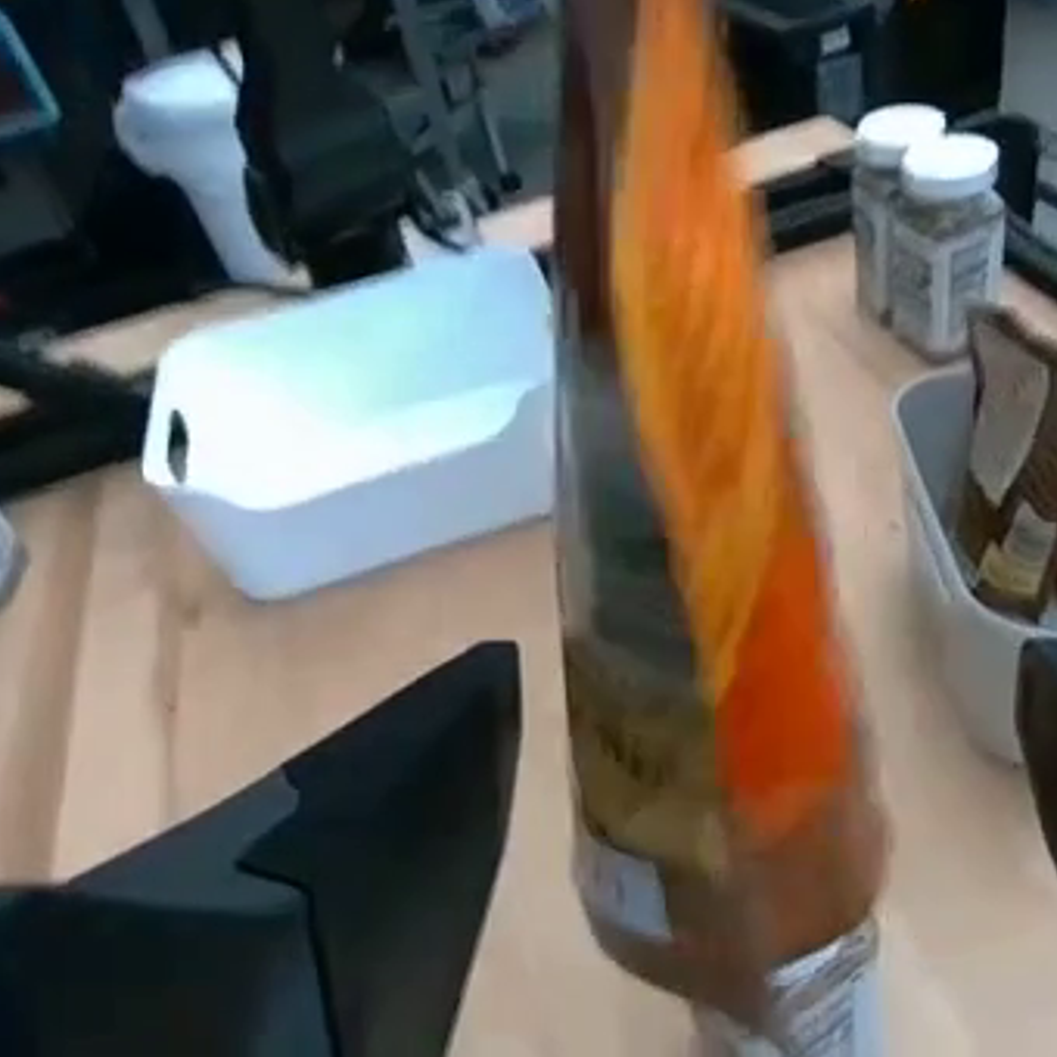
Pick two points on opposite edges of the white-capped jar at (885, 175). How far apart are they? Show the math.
Physical size ≈ 9.8 cm
Endpoints: (855, 280), (907, 104)
Size in pixels = sqrt((907 - 855)^2 + (280 - 104)^2) = 184 px
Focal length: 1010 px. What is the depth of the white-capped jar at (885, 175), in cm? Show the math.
Distance from the camera = focal length * physical size / size in pixels = 1010 * 9.8 / 184 = 53.8 cm
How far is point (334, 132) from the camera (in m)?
0.514
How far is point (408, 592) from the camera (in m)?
0.467
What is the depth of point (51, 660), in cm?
46.9
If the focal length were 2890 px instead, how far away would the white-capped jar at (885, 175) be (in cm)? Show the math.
Distance from the camera = focal length * physical size / size in pixels = 2890 * 9.8 / 184 = 153.9 cm
